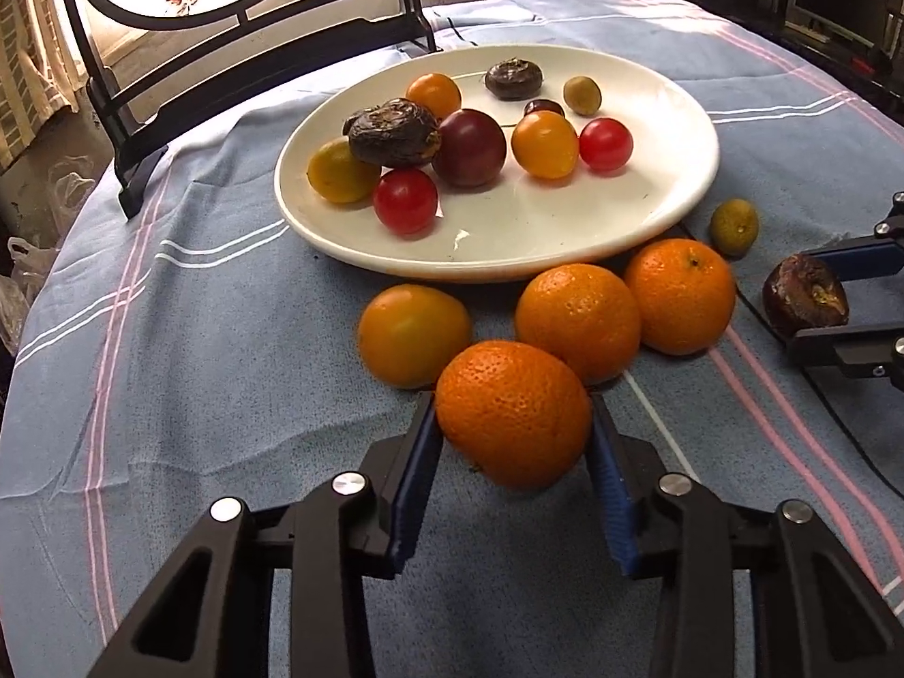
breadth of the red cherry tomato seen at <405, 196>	3 centimetres.
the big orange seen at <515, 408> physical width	4 centimetres.
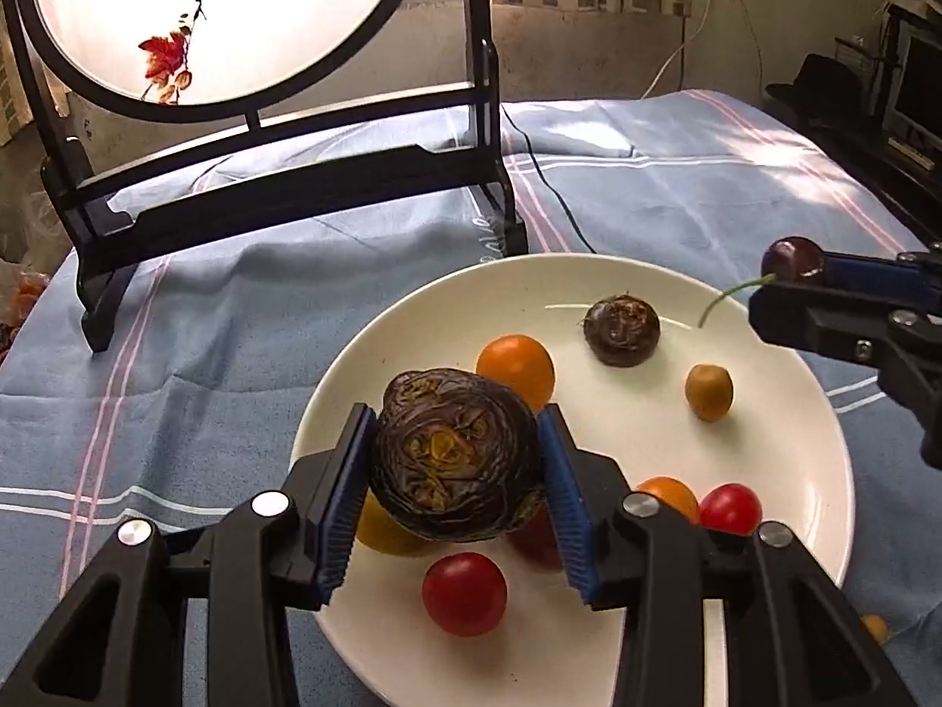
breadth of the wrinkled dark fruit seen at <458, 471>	4 centimetres.
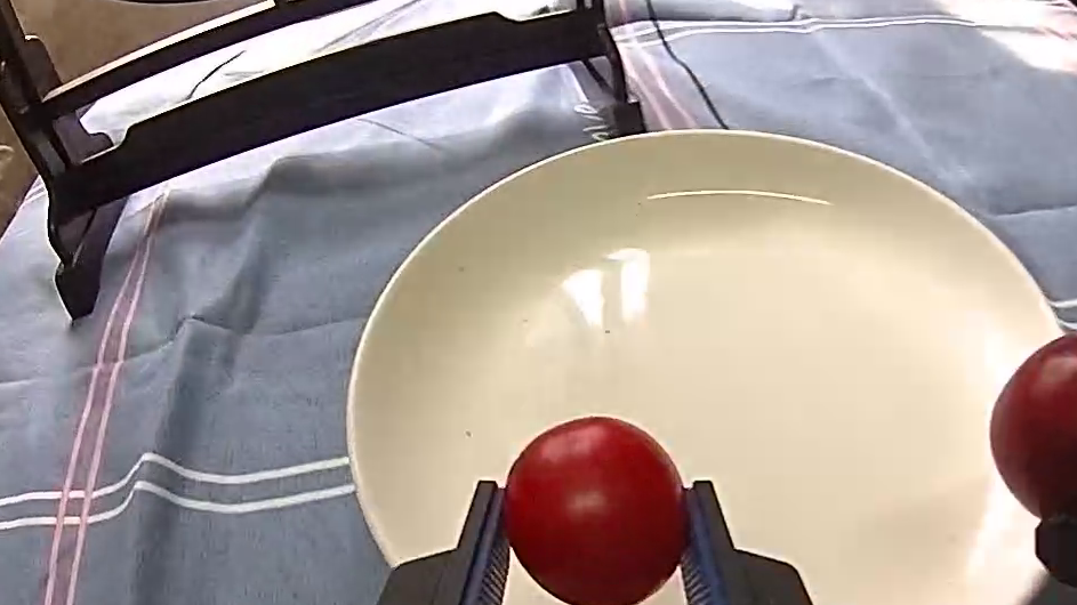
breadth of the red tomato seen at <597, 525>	3 centimetres.
